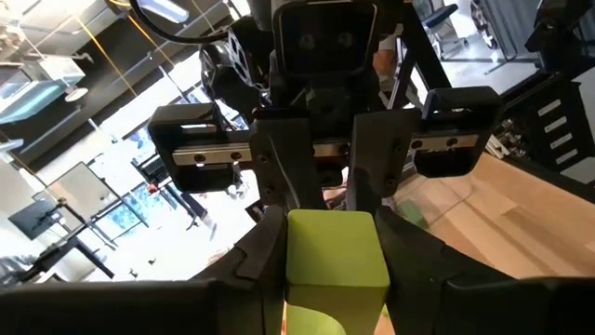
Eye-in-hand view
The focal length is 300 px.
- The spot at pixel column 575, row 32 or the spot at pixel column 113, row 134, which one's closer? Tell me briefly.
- The spot at pixel column 575, row 32, I think.
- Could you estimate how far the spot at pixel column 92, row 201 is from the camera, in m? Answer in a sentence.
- That's 4.14 metres.
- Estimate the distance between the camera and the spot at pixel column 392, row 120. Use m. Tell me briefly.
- 0.15 metres.
